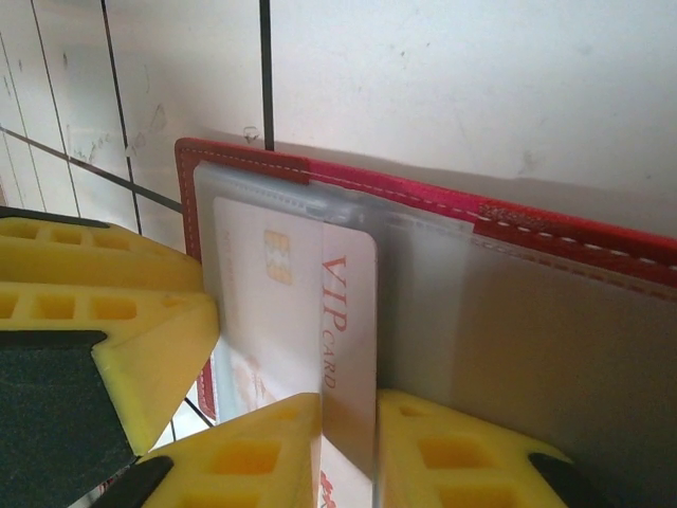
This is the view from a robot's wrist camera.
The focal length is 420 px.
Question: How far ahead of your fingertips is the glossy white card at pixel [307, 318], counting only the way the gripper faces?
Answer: 0.4 in.

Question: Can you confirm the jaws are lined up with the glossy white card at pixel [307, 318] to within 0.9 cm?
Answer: No.

